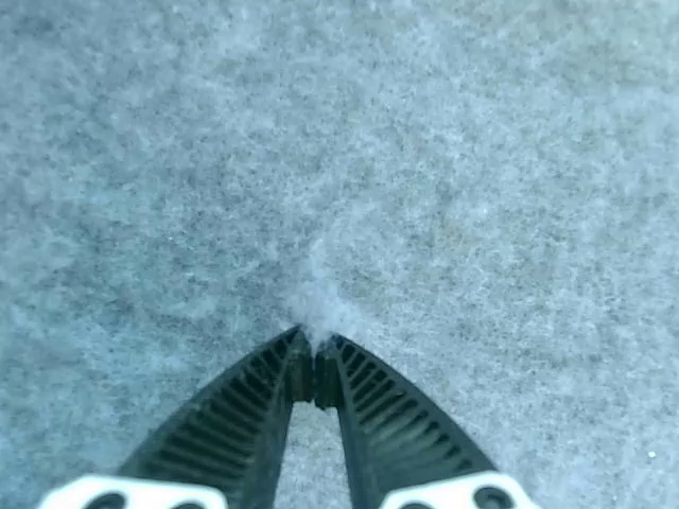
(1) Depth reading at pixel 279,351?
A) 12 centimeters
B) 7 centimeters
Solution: A)
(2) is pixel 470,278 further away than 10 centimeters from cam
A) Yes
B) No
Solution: A)
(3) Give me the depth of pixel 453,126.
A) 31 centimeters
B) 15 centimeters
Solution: B)
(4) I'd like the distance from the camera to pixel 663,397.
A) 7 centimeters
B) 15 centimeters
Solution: B)
